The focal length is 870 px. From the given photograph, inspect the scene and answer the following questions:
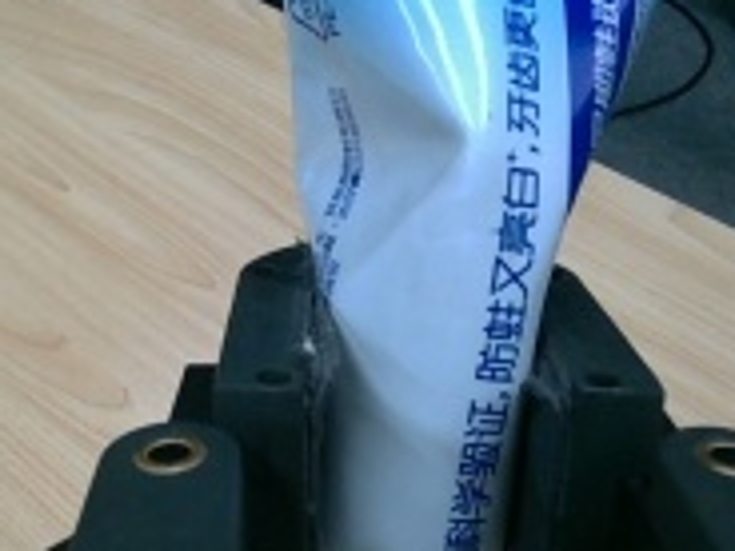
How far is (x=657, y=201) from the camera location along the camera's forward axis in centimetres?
40.5

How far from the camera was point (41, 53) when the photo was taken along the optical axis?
477 millimetres

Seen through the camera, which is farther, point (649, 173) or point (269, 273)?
point (649, 173)

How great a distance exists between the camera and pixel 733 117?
1.464 meters

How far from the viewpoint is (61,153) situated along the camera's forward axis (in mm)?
421

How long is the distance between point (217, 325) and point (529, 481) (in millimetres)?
280

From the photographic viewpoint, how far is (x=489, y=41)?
7.6 centimetres

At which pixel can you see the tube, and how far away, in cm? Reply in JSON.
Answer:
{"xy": [453, 193], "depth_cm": 7.7}

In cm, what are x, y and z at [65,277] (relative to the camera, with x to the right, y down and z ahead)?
(-13.0, 0.1, 36.8)

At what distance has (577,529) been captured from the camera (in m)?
0.078

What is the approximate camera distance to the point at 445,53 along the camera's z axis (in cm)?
7.6

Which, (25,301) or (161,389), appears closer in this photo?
(161,389)

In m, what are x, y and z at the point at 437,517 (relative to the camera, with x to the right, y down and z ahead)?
(0.006, 0.023, 0.082)

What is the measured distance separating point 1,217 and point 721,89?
1389 millimetres

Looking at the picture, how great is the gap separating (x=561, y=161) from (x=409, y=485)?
33 millimetres

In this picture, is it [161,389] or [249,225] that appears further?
[249,225]

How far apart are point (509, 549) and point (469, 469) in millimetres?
13

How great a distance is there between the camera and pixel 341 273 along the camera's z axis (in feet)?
0.278
